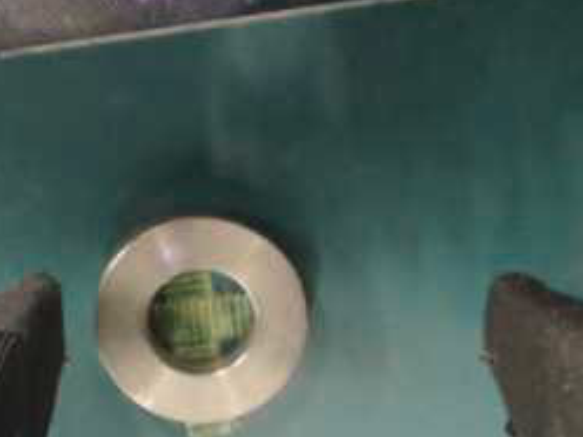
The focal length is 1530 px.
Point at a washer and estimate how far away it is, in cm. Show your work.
Pixel: (212, 395)
Endpoints: (97, 321), (306, 321)
Size in pixels = 306 - 97 = 209 px
Real size ≈ 2.3 cm
Distance = focal length × real size / size in pixels = 1530 × 2.3 / 209 = 16.8 cm
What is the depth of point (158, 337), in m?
0.172
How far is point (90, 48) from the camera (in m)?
0.165
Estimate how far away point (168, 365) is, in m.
0.170
